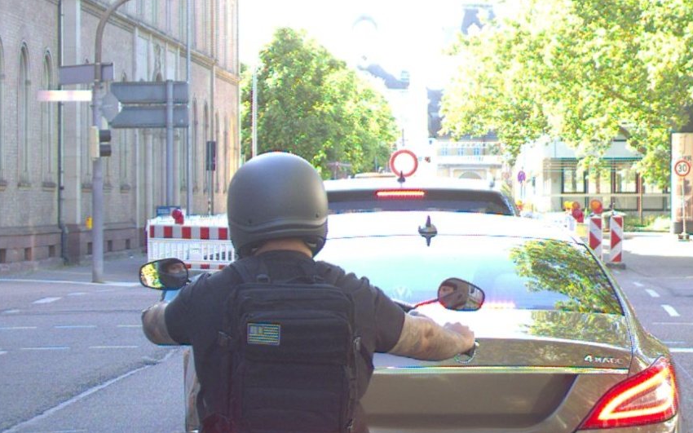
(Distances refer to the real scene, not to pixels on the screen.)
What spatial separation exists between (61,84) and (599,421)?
48685 millimetres

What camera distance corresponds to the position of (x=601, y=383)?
31.7 feet

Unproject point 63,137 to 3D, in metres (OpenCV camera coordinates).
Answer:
(-5.81, -1.61, 57.81)

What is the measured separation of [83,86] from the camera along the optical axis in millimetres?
60859

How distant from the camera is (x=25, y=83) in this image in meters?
54.3

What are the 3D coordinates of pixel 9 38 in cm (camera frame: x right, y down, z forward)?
(-621, -326, 5199)

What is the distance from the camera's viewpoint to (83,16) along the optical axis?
200ft

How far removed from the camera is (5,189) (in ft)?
169

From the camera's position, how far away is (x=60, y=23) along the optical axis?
190ft

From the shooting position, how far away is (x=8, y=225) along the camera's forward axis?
51.8 m

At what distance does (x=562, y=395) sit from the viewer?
9571 mm

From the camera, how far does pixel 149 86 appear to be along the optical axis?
6511 centimetres

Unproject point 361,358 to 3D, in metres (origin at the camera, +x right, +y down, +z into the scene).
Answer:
(0.04, 0.34, 6.73)

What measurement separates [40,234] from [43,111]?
255cm
